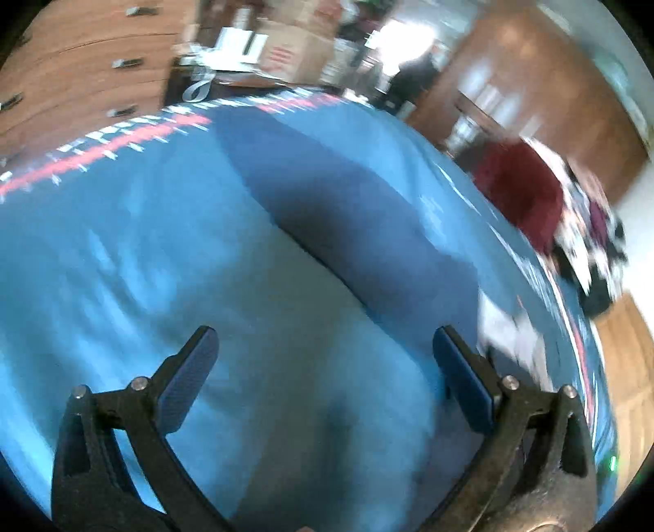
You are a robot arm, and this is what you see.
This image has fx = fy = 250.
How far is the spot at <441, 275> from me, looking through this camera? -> 316 millimeters
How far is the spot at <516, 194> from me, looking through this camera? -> 1103 millimeters
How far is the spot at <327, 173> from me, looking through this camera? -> 306 millimeters
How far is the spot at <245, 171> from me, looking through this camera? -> 250 millimeters
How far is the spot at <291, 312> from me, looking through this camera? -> 187 millimeters
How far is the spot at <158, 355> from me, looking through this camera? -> 124 millimeters
